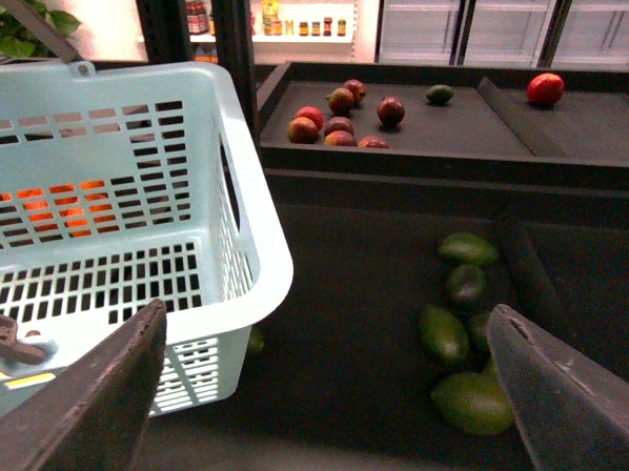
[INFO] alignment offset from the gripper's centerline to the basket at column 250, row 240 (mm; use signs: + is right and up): -32, -61
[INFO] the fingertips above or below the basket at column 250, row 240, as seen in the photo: below
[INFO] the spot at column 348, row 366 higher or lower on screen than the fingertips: lower
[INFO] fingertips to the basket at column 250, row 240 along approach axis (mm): 130
